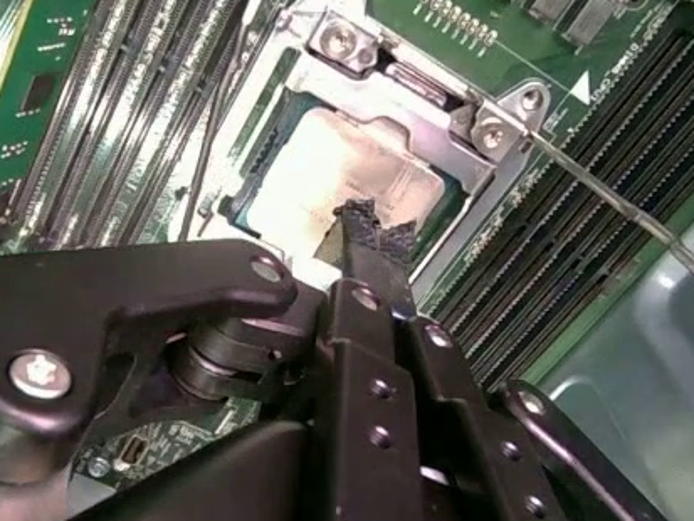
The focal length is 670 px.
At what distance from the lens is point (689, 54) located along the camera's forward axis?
0.171 meters

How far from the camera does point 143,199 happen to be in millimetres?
182

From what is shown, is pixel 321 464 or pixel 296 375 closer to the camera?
pixel 321 464

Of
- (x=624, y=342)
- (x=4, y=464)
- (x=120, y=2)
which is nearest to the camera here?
(x=4, y=464)

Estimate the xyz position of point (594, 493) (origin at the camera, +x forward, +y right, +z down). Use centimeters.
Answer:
(10.4, 3.8, 3.6)

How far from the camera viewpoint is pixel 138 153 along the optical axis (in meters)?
0.176

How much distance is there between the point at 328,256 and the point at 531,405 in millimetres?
60

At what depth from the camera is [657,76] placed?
0.573 feet

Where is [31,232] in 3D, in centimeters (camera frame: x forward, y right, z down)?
(18.2, -8.9, -0.8)

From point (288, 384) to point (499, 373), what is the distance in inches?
4.66

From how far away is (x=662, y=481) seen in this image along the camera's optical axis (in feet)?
0.541

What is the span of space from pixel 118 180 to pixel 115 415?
0.330 ft

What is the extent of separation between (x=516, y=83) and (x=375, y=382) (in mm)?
109

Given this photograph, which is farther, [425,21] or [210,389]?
[425,21]

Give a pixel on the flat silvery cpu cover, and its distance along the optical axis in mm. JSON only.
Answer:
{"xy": [335, 173], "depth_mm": 176}

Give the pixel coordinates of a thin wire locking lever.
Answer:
(612, 192)

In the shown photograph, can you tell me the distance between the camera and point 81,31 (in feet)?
0.516

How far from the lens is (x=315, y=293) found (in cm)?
12.7

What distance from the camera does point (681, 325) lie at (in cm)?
18.7
